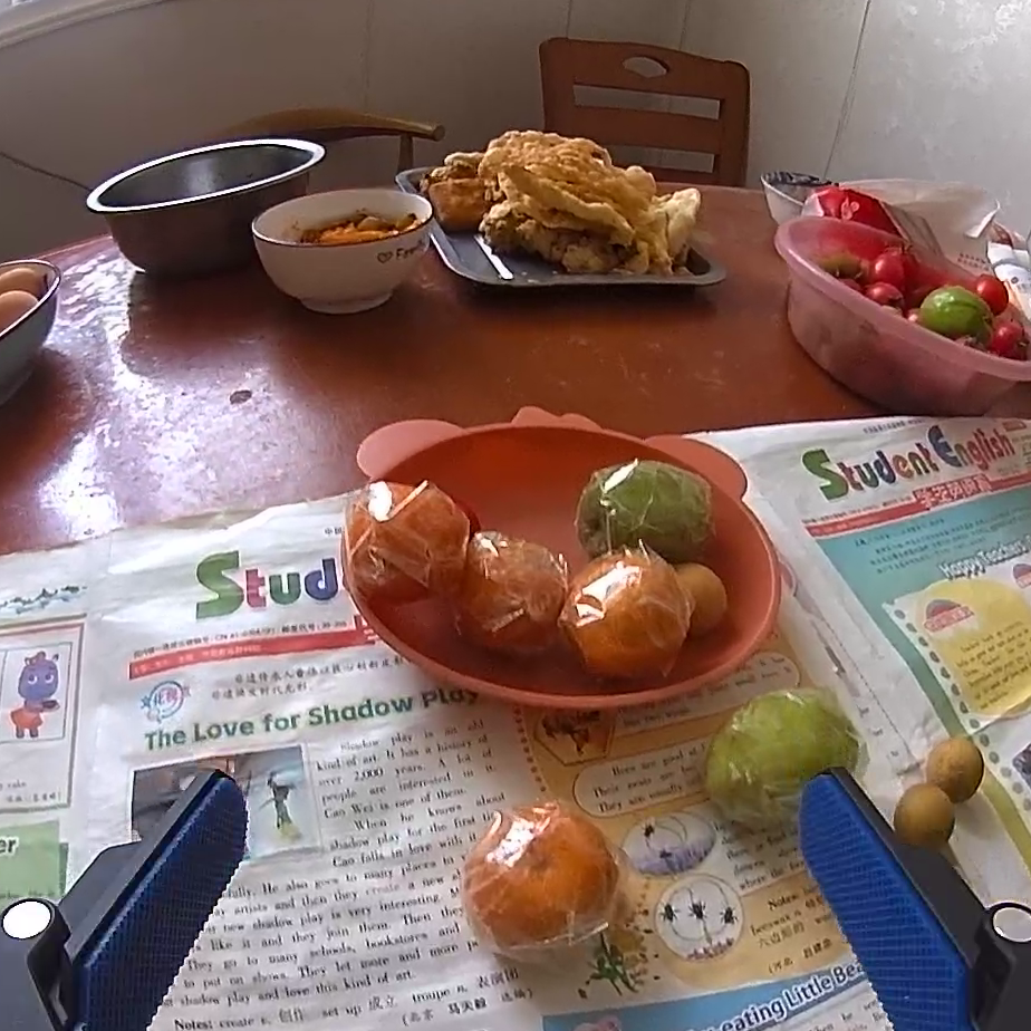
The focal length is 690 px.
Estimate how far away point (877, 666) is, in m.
0.25
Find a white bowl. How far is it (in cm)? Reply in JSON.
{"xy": [344, 249], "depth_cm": 34.0}
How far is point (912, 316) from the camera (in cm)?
38.6
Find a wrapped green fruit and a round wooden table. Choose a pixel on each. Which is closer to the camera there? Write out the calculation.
Wrapped green fruit: at (645, 511), depth: about 23.8 cm
Round wooden table: at (252, 405), depth: about 32.9 cm
Compare the depths: 23.8 < 32.9
Closer: wrapped green fruit
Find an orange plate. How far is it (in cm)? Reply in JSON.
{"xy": [509, 461], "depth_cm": 28.4}
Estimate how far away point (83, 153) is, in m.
0.81
